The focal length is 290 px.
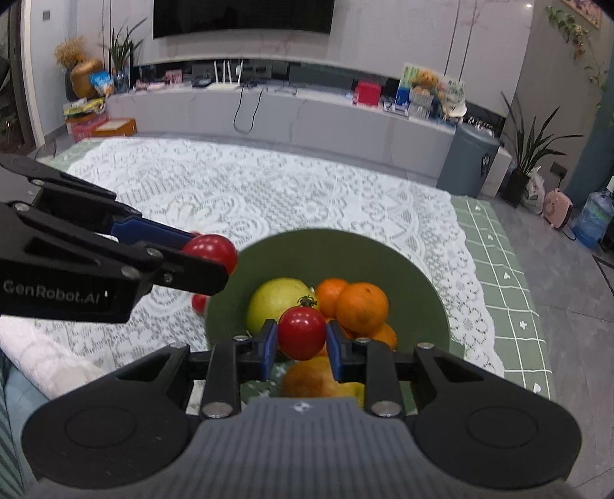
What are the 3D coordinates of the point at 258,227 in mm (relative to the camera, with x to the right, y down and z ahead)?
(-63, -45, 406)

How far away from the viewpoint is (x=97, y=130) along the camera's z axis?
1.52 m

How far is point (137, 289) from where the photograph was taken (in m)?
0.09

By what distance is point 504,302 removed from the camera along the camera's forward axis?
34.6cm

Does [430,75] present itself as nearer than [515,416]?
No

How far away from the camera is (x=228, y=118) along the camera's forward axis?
1.55m

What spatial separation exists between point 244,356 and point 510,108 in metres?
2.02

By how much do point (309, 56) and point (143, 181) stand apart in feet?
4.87

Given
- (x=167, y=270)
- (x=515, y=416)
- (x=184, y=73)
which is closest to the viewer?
(x=515, y=416)

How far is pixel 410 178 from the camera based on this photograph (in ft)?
4.91

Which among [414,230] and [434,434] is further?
[414,230]

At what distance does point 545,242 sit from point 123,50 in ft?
10.33

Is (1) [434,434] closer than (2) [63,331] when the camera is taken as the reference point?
Yes

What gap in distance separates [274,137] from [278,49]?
1.969 ft

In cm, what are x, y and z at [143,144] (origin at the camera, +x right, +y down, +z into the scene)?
(-40.1, -28.7, 60.6)

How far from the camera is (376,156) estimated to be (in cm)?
153.8

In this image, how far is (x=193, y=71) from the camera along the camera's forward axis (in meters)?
1.60

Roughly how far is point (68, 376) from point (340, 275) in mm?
320

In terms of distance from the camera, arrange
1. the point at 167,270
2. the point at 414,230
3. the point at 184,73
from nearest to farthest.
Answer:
the point at 167,270 → the point at 414,230 → the point at 184,73

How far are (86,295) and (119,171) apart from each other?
578mm

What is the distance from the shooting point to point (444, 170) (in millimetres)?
1386

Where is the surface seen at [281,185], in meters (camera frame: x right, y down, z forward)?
(-0.038, -0.128, 0.495)

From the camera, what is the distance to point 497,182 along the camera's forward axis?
4.648ft
